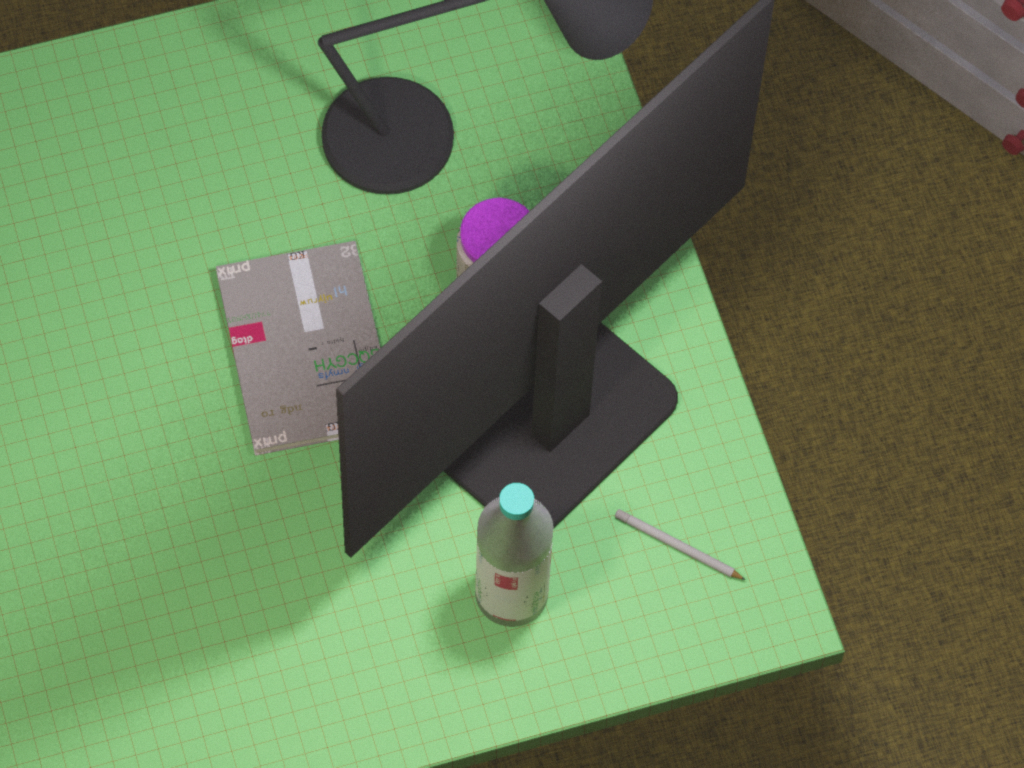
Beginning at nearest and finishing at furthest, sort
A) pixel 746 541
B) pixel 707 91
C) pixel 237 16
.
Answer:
1. pixel 707 91
2. pixel 746 541
3. pixel 237 16

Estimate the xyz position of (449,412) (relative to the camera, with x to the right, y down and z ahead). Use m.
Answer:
(-0.056, 0.025, 3.109)

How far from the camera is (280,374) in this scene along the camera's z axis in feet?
11.020

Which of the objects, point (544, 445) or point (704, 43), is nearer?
point (544, 445)

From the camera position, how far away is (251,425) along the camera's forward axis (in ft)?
10.938

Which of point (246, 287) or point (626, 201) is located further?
point (246, 287)

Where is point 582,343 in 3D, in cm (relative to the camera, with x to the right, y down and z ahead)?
(6.4, -3.7, 318.4)

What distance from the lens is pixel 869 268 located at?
423.2 centimetres

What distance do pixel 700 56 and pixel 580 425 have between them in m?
0.467

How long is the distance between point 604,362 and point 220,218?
410mm

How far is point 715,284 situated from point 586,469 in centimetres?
93.3

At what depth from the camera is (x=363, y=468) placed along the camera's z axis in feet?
9.937

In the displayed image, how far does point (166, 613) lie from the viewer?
128.32 inches

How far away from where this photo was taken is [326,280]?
3.406 m

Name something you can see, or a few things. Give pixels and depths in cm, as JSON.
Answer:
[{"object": "pen", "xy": [677, 544], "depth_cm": 329.2}, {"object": "monitor", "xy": [540, 308], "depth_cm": 310.3}]

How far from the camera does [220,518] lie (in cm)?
330.4

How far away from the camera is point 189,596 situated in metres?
3.268

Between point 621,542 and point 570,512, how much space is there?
0.056m
